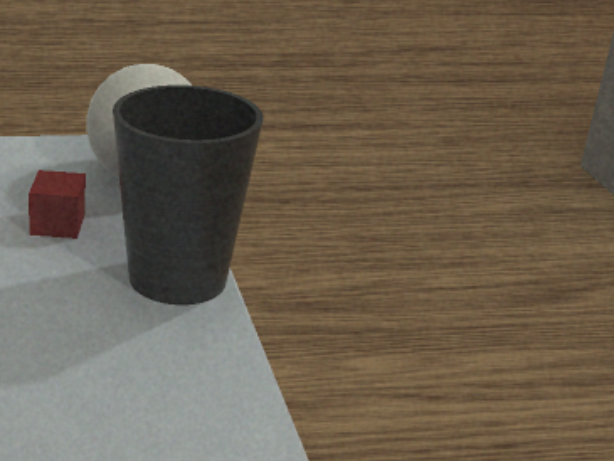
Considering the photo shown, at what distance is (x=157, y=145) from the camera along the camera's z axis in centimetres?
46.3

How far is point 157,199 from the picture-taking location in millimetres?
478

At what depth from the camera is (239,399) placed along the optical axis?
45.2cm

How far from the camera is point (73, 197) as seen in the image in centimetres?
54.2

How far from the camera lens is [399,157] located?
8.524ft

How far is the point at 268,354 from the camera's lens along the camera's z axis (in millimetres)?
1834

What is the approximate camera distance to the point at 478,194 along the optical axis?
2.465 meters

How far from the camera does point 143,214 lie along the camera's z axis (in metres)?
0.486

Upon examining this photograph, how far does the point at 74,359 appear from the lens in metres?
0.462
